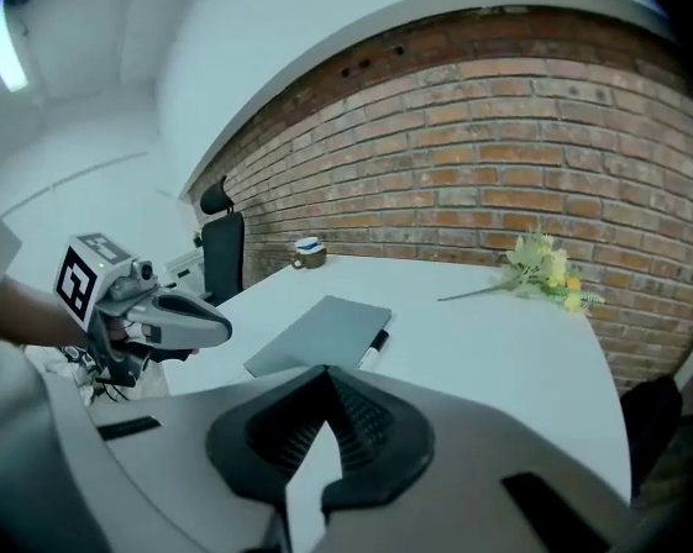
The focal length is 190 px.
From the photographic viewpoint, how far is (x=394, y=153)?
517 mm

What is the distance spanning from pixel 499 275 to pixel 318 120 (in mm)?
779

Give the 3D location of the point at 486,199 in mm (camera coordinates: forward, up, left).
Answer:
(436, 211, -389)

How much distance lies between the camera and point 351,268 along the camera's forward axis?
54.9cm

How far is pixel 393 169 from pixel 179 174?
2.071 m

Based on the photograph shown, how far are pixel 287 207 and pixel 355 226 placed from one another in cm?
40.6

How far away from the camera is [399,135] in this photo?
0.480m

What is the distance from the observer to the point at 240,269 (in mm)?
834

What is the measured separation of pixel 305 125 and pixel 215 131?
2.061 feet

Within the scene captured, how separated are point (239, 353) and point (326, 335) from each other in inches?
6.50

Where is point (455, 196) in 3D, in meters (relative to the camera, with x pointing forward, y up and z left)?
(0.482, 0.228, -0.317)

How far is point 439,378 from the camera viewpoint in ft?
0.674

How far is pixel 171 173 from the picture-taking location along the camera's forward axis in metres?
1.466

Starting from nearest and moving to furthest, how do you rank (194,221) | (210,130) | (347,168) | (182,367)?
1. (182,367)
2. (347,168)
3. (210,130)
4. (194,221)

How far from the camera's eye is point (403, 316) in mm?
324

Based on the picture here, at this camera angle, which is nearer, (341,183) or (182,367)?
(182,367)

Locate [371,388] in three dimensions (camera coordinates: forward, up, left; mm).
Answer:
(85, -55, -13)

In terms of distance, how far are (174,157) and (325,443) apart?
97.91 inches

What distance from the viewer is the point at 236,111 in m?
0.592

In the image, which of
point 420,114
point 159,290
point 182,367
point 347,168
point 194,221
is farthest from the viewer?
point 194,221

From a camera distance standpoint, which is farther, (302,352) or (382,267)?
(382,267)

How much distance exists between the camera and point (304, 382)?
3.57 inches

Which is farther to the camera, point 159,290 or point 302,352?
point 302,352
